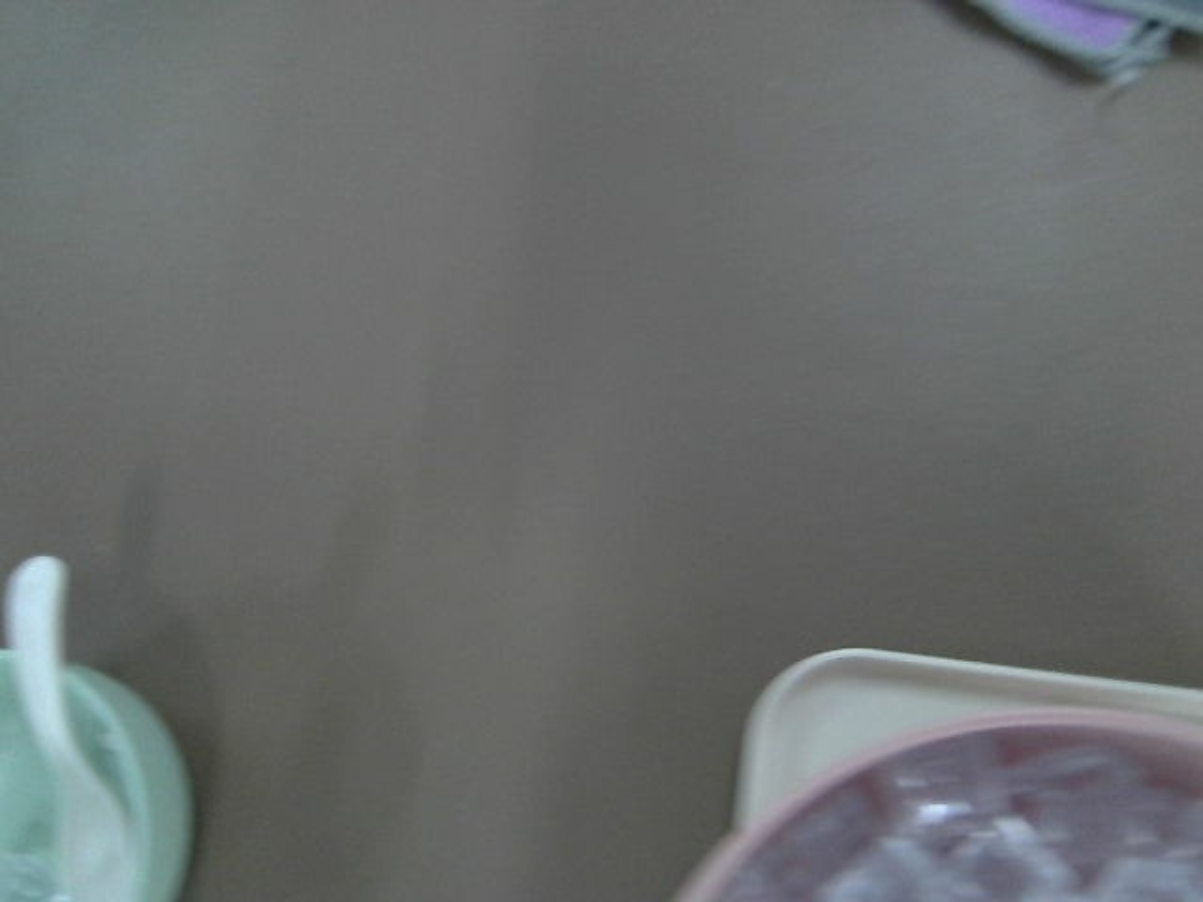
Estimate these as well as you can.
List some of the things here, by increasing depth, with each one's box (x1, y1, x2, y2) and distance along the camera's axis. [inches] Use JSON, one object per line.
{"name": "ice cube", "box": [724, 789, 880, 902], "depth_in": 9.6}
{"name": "white tray", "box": [735, 650, 1203, 829], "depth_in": 11.9}
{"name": "light green cup", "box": [0, 650, 192, 902], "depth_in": 12.6}

